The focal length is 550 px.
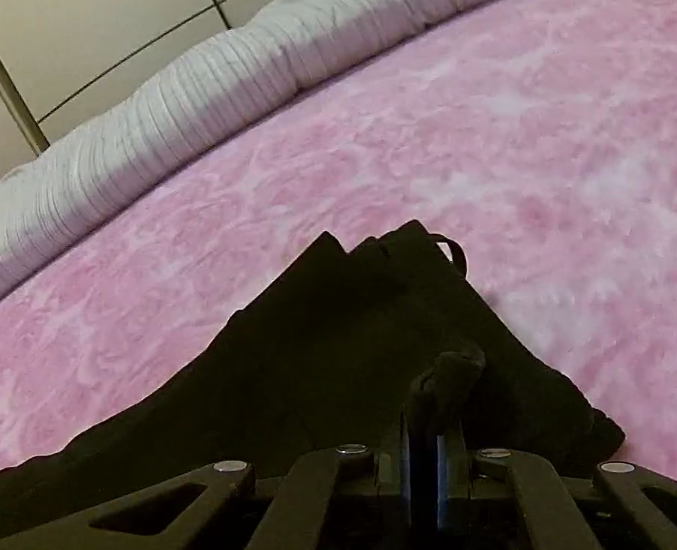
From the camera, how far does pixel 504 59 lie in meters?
0.545

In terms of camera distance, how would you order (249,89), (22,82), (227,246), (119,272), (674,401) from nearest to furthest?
(674,401) → (227,246) → (119,272) → (249,89) → (22,82)

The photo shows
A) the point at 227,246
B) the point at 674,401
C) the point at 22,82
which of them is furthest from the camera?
the point at 22,82

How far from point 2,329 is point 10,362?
17.9 cm

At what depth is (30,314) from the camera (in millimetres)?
670

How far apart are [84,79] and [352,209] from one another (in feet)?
6.547

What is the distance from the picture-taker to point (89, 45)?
6.267 ft

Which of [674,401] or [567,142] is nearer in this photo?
[674,401]

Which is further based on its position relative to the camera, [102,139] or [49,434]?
[102,139]

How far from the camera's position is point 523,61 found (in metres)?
0.517

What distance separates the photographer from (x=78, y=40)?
1891 millimetres

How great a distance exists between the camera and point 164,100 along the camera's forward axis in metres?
0.837

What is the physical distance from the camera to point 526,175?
1.104 feet

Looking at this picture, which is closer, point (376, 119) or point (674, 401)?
point (674, 401)

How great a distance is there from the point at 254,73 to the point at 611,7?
0.511 m

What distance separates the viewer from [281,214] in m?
0.471

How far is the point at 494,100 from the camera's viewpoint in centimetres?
46.3

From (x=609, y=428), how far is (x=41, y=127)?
7.775 feet

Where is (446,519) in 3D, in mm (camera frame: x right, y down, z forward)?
(17, 41, 87)

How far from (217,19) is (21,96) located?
853 mm

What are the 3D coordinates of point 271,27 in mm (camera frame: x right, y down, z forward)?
(-117, -395, 842)

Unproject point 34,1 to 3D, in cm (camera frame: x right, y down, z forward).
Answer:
(-122.5, -105.9, 178.4)
